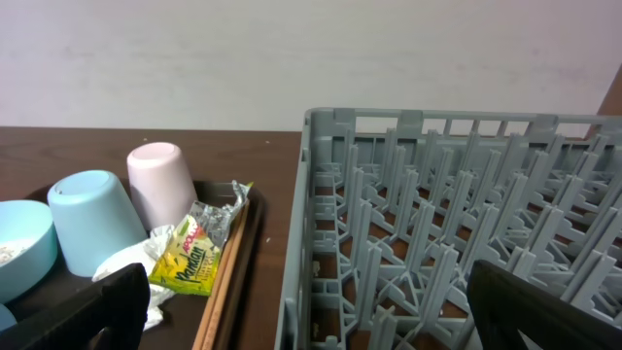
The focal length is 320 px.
The separation between the fingertips and the small light-blue bowl at (26,223) measures 39 cm.
Measured left/right from the fingertips, the pale-blue round cup at (98,225) sits 19 cm to the left.
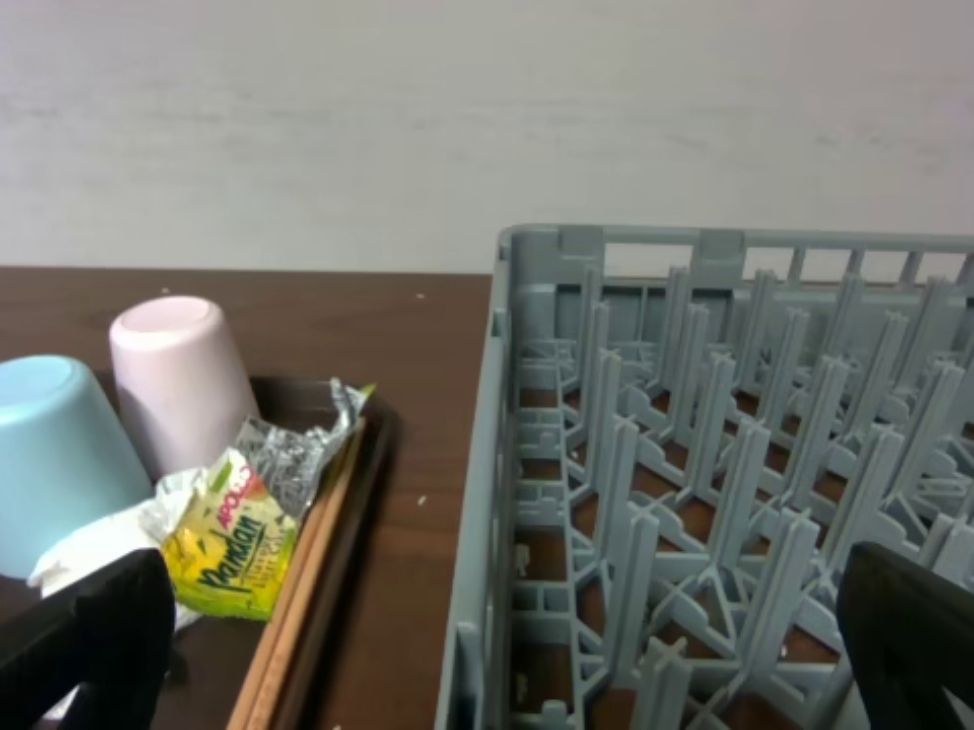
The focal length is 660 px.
The separation between the fingertips and the cup at (49,467) measures 27 cm.
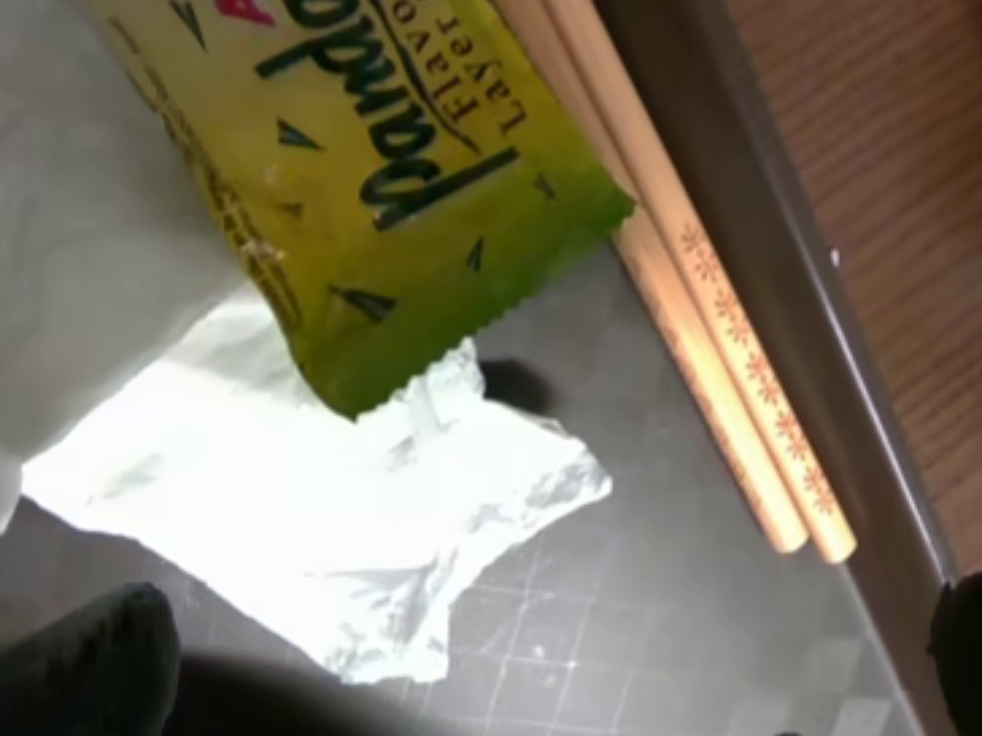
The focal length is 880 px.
The separation between the fingertips and the green-yellow snack wrapper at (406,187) measures 6 cm.
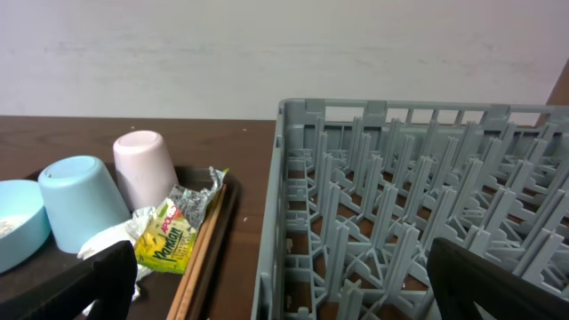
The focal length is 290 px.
The separation between the fingertips and the light-blue cup at (85,207) measures 27 cm.
